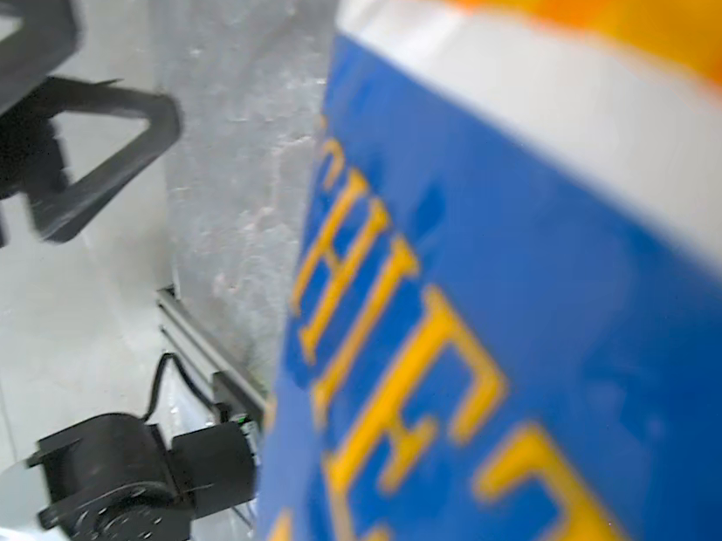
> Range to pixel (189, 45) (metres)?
around 0.505 m
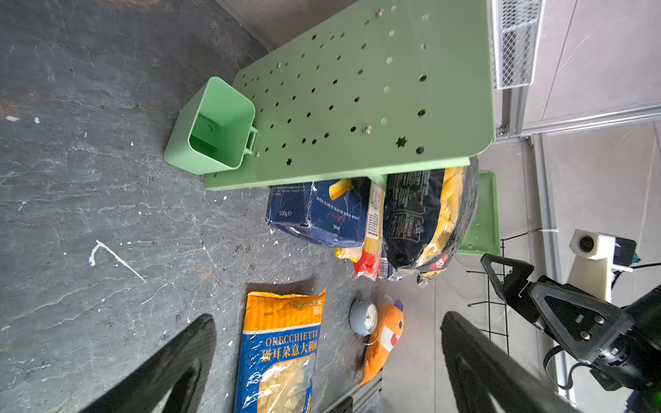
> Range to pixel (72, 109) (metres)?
around 0.244 m
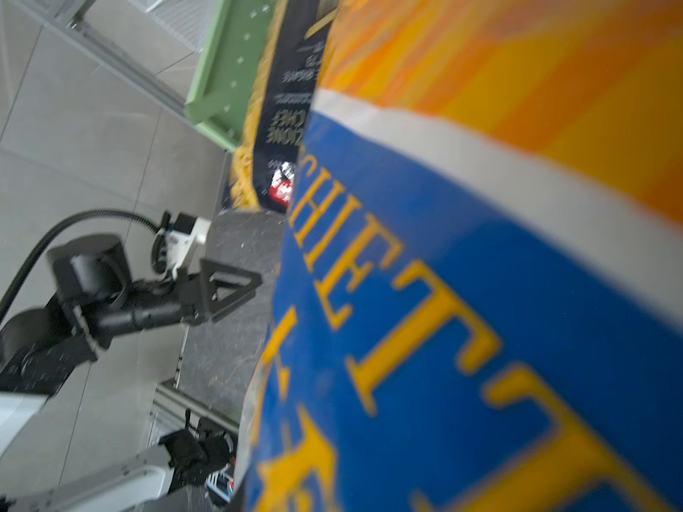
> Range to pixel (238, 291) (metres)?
around 0.354 m
